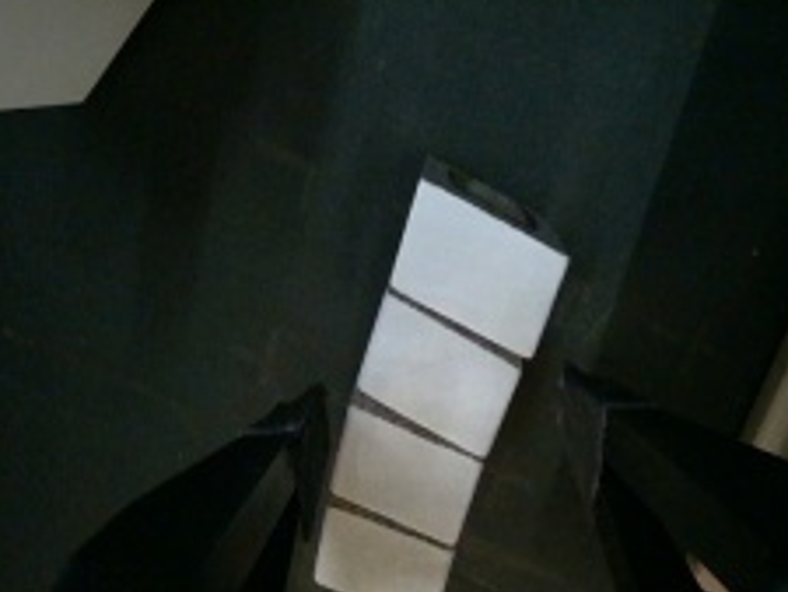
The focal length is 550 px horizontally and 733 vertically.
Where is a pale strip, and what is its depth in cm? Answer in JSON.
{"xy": [443, 404], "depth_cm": 14.3}
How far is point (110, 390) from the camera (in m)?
0.192
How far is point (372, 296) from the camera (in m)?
0.176
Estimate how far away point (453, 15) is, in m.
0.154
